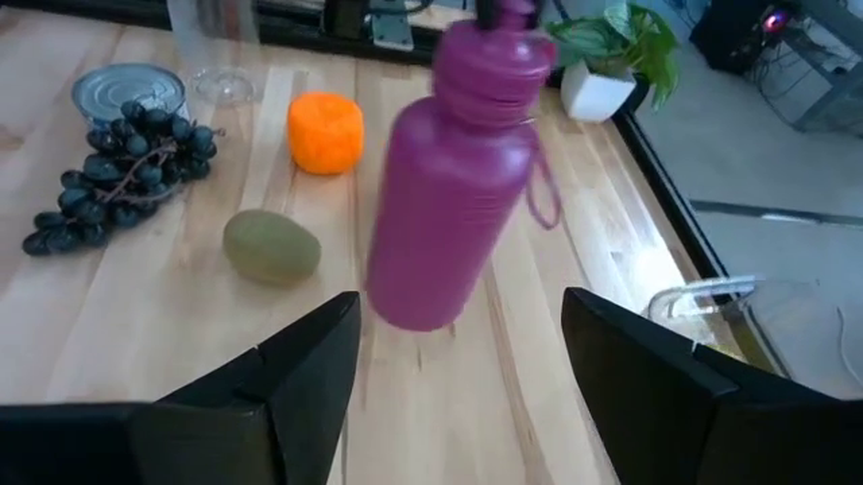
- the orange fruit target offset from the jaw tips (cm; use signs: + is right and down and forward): (-10.3, -2.1, 30.4)
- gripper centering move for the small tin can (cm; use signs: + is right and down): (-29.0, -4.9)
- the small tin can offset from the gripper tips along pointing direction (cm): 31.6
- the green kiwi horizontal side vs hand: left
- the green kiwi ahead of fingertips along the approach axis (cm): 19.2
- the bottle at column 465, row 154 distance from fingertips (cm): 10.1
